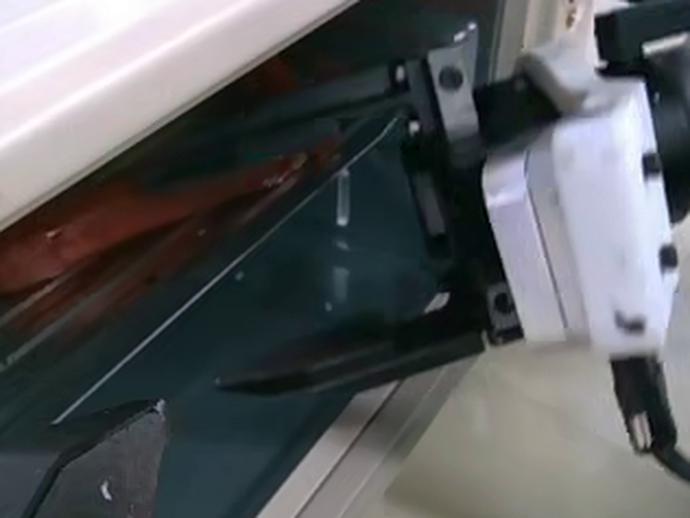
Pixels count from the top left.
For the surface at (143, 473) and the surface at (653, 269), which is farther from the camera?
surface at (653, 269)
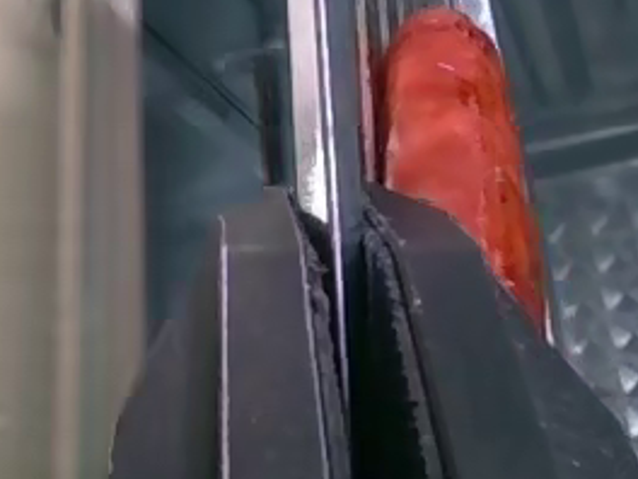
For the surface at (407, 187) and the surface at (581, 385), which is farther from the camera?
surface at (407, 187)
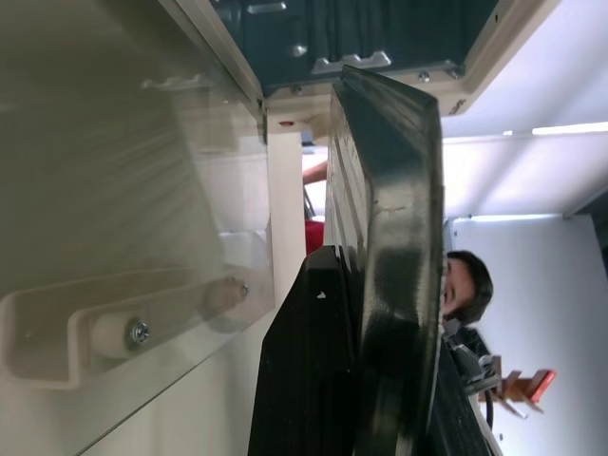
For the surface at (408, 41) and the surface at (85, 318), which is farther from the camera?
surface at (408, 41)
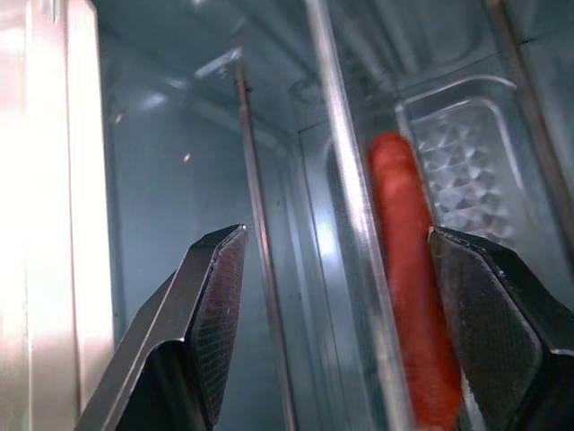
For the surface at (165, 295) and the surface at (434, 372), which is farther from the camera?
surface at (434, 372)
